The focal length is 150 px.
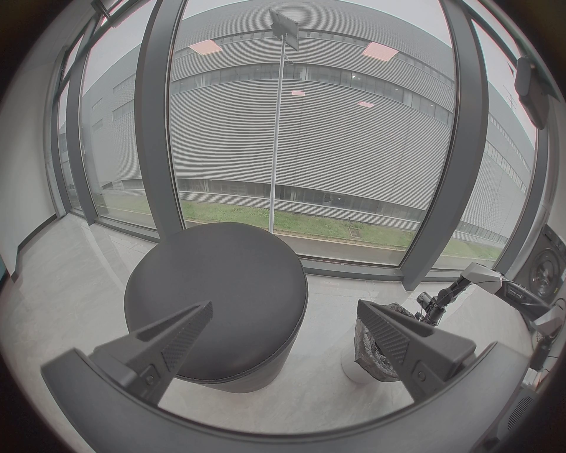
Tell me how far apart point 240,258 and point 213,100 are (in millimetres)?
666

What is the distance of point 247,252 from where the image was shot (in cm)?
25.8

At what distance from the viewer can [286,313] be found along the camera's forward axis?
0.177 metres

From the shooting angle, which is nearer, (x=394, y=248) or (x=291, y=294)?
(x=291, y=294)

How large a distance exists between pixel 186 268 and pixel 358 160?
0.678m

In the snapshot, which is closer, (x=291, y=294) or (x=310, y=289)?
(x=291, y=294)

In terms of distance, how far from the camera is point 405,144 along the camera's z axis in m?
0.493

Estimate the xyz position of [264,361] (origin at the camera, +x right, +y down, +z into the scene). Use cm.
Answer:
(-2.0, 14.4, 13.1)

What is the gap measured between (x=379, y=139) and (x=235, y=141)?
23.54 inches

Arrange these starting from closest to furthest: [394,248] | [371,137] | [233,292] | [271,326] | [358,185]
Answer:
[271,326]
[233,292]
[371,137]
[358,185]
[394,248]

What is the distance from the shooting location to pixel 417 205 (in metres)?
0.618

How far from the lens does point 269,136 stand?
0.558 metres

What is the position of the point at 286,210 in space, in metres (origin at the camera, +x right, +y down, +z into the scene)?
(0.014, -0.081, 0.723)

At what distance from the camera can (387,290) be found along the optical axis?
71.3cm

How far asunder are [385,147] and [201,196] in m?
0.890

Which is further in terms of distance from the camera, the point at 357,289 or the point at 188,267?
the point at 357,289

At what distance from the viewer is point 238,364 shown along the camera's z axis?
0.122 meters

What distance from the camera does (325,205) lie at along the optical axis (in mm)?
688

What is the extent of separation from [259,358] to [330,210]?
0.656 metres

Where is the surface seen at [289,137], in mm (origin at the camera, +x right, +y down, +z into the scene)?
(25, -357, 556)

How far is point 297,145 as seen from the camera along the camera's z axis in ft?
1.865

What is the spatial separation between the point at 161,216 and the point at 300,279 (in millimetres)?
781

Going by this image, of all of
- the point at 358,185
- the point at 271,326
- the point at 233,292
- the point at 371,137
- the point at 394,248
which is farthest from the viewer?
the point at 394,248
